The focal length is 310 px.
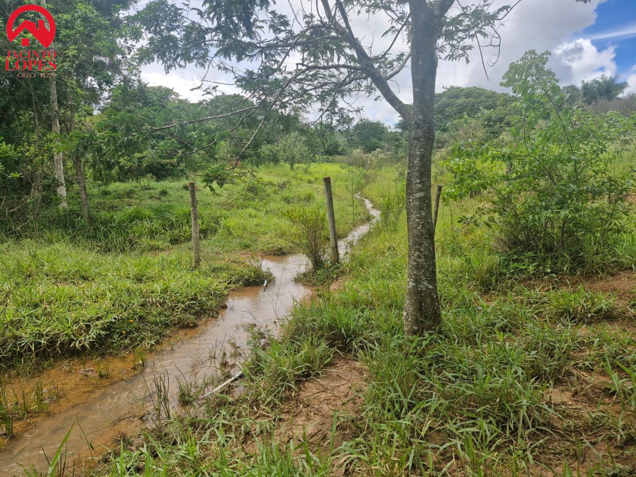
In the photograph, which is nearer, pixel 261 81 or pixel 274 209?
pixel 261 81

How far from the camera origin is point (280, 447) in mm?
2213

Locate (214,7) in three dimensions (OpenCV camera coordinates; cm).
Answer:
(-103, -230, 312)

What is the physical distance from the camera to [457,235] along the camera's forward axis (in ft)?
18.2

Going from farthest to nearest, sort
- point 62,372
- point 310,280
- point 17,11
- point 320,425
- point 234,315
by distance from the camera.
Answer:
point 17,11 → point 310,280 → point 234,315 → point 62,372 → point 320,425

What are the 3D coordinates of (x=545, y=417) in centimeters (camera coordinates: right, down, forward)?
(147, 116, 203)

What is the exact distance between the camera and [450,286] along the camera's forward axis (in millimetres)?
4078

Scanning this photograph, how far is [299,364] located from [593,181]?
3.91 metres

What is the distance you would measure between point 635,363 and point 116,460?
382cm

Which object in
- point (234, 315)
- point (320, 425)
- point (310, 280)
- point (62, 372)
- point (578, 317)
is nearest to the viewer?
point (320, 425)

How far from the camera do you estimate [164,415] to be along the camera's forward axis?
9.52 feet

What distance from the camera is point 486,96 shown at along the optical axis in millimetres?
45438

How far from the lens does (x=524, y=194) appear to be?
14.1ft

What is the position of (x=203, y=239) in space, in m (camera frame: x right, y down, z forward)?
(-3.18, 0.03, 8.70)

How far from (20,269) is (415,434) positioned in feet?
20.9

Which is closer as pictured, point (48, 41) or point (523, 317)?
point (523, 317)

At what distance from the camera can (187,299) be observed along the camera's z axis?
16.8 ft

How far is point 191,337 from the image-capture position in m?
4.51

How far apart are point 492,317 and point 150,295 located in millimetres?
4693

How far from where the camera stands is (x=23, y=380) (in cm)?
347

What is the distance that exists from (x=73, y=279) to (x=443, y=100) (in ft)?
168

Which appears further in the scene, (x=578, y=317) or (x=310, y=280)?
(x=310, y=280)

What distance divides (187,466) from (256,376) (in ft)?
3.60
